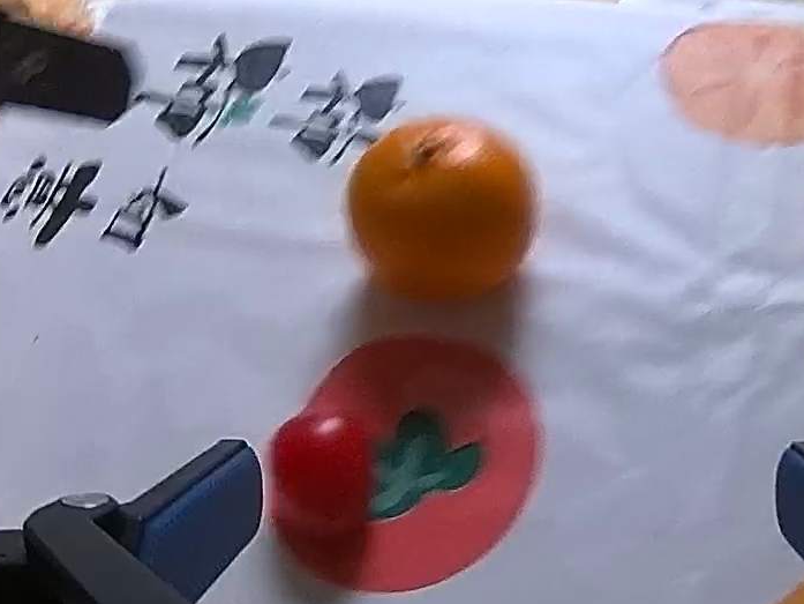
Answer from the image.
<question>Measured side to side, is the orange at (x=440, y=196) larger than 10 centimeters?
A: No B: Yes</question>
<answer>A</answer>
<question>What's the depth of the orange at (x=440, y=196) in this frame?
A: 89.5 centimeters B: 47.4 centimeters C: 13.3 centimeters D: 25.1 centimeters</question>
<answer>D</answer>
